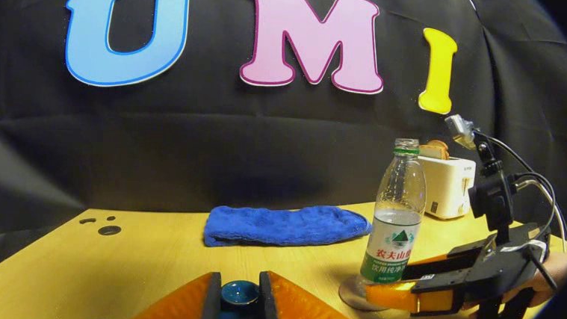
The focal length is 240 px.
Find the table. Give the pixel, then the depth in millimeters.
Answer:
[114, 272], 268 millimeters

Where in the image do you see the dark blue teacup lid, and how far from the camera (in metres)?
(239, 311), 0.102 metres

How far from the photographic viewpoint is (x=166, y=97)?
16.97 inches

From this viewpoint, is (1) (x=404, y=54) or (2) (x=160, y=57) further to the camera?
(1) (x=404, y=54)

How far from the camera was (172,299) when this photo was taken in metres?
0.09

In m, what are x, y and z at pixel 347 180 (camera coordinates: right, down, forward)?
(0.170, 0.061, 0.618)

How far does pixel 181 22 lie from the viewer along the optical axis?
379 mm

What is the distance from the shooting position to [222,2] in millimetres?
393

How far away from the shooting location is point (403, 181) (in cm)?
23.6

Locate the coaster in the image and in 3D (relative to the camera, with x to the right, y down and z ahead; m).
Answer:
[352,295], at (0.100, 0.198, 0.262)

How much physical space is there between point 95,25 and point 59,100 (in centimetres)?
21.0

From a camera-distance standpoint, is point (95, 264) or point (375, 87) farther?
point (375, 87)

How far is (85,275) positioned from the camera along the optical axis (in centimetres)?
23.2

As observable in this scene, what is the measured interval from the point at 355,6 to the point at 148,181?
0.70m

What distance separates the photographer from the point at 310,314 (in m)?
0.09

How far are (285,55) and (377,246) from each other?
0.43m

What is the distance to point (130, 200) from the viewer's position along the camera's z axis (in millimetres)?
512

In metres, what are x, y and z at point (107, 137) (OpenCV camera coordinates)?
(-0.380, -0.059, 0.425)

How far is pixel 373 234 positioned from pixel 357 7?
22.31 inches

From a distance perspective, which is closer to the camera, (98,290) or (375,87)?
(98,290)
